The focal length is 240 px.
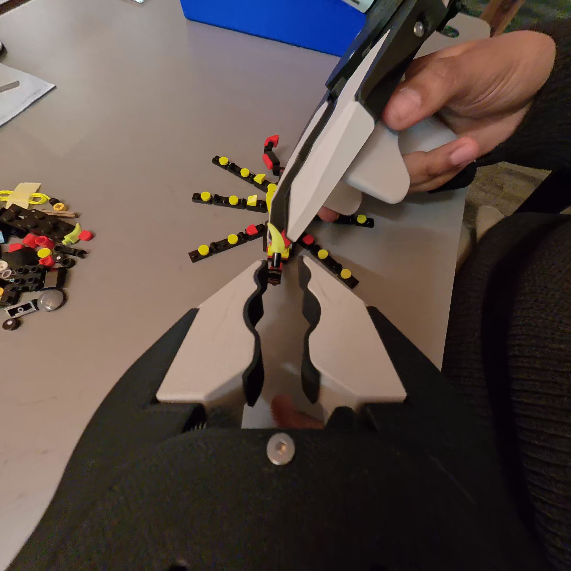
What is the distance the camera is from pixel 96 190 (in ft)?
0.680

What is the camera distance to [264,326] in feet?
0.573

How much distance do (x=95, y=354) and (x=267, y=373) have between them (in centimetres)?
11.4

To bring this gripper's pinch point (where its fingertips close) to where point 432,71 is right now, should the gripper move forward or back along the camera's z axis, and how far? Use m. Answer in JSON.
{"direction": "back", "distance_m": 0.036}

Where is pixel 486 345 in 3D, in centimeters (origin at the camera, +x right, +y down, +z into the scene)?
(13.7, 4.1, 16.4)

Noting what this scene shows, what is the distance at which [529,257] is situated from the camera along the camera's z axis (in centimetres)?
17.6

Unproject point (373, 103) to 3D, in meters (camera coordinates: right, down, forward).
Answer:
(0.039, -0.081, 0.106)

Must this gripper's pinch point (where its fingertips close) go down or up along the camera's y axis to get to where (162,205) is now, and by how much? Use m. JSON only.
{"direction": "up", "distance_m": 0.054}

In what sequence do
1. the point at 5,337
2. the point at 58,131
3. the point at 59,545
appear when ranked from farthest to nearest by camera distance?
the point at 58,131, the point at 5,337, the point at 59,545

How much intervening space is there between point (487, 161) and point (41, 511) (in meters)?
0.363

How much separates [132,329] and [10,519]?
10.7cm

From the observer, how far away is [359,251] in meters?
0.206

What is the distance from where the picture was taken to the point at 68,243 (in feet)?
0.602

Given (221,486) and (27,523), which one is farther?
(27,523)

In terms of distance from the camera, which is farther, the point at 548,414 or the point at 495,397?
the point at 495,397

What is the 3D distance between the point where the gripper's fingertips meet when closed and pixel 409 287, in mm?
112

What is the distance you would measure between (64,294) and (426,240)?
29.3 cm

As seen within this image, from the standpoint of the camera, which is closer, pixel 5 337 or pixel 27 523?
pixel 27 523

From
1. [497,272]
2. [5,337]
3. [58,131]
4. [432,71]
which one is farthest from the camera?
[58,131]

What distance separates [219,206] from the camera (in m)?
0.212

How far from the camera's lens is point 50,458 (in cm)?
13.6

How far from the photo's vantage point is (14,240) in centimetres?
18.3

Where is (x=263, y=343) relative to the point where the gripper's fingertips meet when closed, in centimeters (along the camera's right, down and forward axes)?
(-1.6, 5.6, 1.7)

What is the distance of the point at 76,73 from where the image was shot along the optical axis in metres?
0.263

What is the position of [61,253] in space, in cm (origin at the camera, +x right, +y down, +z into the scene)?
(-16.8, -2.4, 17.9)

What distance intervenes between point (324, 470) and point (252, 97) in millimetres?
340

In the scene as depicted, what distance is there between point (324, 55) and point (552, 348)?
398 mm
